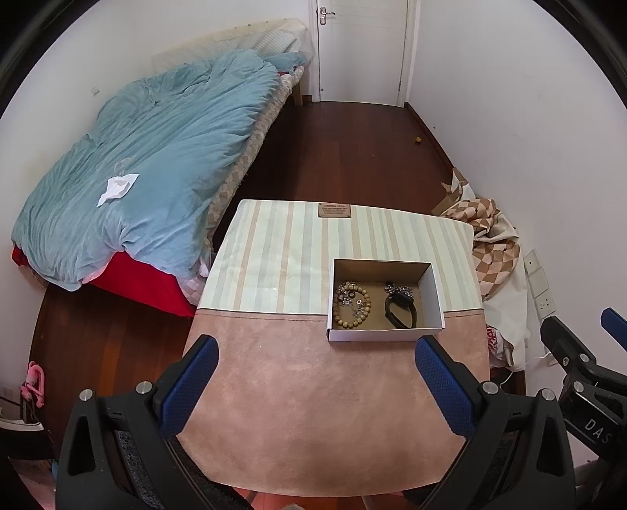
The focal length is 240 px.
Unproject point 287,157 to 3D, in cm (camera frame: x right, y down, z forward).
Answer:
(-17.8, -70.7, 145.0)

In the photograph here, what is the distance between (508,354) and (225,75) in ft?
6.181

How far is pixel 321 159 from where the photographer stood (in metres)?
1.427

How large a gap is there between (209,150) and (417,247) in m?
0.561

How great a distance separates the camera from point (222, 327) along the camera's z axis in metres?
0.408

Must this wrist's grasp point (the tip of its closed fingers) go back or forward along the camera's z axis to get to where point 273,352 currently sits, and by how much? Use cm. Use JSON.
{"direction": "forward", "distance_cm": 25.5}

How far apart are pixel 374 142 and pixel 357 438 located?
1.753 meters

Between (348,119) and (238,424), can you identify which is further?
(348,119)

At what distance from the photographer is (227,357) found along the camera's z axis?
378 mm

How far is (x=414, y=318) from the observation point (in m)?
0.396

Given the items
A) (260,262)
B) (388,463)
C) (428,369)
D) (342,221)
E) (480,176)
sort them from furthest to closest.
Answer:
1. (480,176)
2. (342,221)
3. (260,262)
4. (388,463)
5. (428,369)

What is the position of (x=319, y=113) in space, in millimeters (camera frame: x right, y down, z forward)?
(40, -1381, 1862)

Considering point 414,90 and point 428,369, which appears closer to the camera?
point 428,369

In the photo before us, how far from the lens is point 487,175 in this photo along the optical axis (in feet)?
3.051

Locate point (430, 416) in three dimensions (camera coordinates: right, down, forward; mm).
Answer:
(193, 251, 310)

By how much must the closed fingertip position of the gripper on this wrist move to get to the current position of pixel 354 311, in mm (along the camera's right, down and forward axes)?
(69, 45, 289)

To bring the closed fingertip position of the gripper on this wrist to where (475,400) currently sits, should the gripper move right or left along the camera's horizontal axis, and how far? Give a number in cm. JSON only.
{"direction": "right", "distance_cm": 5.5}

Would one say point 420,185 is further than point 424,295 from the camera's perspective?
Yes

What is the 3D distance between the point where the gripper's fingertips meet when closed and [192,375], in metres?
0.071

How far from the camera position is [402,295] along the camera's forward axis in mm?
398

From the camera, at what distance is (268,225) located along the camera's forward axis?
0.533m

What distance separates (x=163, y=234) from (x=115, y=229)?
123 millimetres

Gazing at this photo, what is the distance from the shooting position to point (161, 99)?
44.50 inches

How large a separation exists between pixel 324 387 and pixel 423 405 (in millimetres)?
172

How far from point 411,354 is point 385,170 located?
1.266m

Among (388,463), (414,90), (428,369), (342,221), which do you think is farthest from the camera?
(414,90)

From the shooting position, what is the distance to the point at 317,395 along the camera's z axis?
13.60 inches
